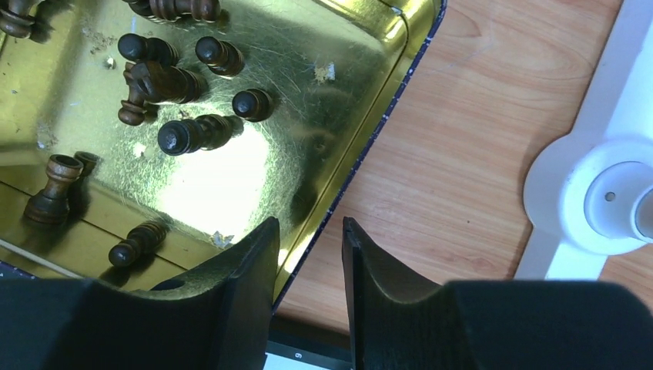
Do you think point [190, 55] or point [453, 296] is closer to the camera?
Point [453, 296].
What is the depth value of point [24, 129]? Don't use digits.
Seventeen centimetres.
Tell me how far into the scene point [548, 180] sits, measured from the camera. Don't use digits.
Sixteen centimetres.
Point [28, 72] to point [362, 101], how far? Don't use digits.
Seventeen centimetres.
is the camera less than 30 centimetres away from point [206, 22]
Yes.
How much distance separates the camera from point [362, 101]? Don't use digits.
Seventeen centimetres.
